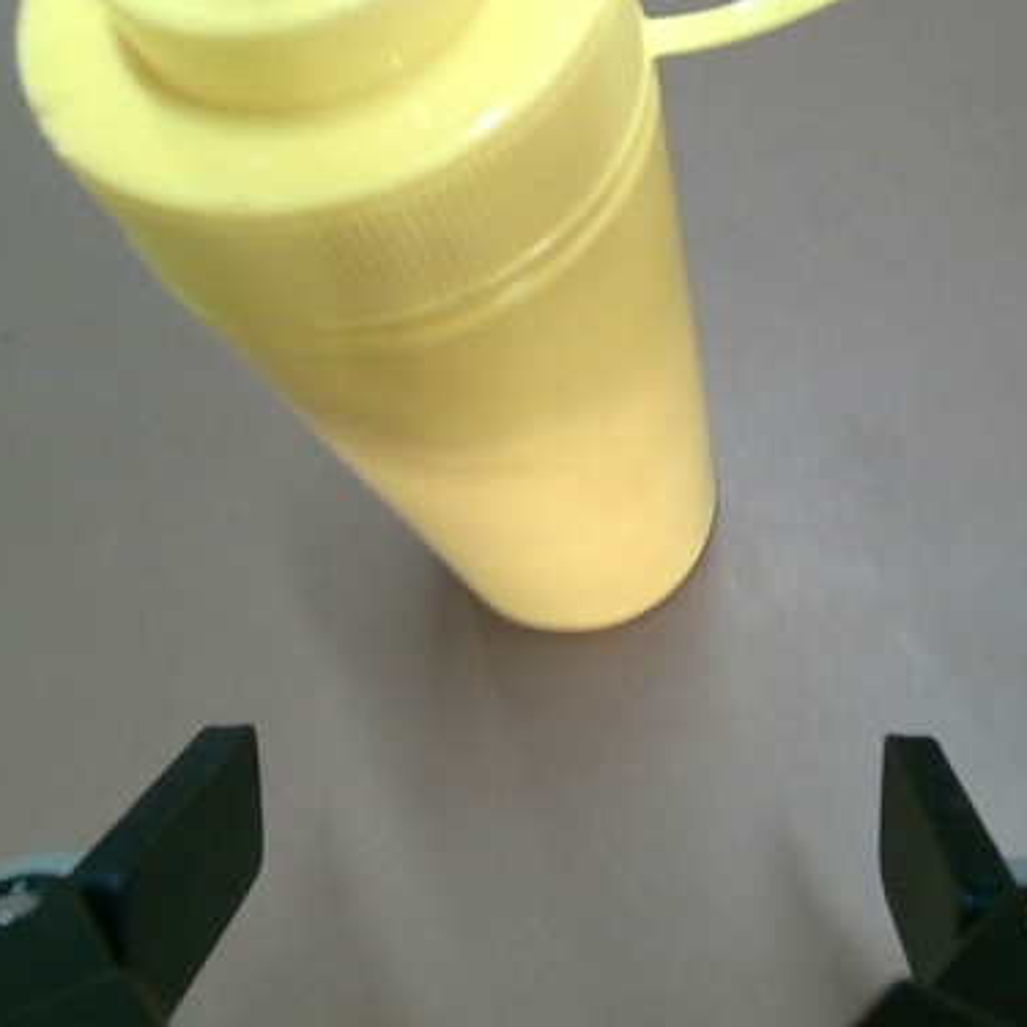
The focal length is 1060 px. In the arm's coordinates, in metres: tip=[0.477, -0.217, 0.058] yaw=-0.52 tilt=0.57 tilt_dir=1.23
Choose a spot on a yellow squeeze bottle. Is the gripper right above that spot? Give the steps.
Yellow squeeze bottle: pixel (335, 39)
Spot straight below the gripper: (635, 790)
Gap right in the image: about -0.003 m
Gap up in the image: about 0.047 m
Image right, in the arm's axes = (cos(yaw), sin(yaw)) = (cos(-0.52), sin(-0.52)) = (0.868, -0.497)
Image up, in the arm's axes = (-sin(yaw), cos(yaw)) = (0.497, 0.868)
Move = gap right * image right + gap up * image up = -0.003 * (0.868, -0.497) + 0.047 * (0.497, 0.868) = (0.021, 0.042) m
New position = tip + move = (0.477, -0.217) + (0.021, 0.042) = (0.498, -0.175) m
Length of the move = sqrt(0.021^2 + 0.042^2) = 0.047 m
Lined up (within 0.02 m)? 0.047 >= 0.02, so no
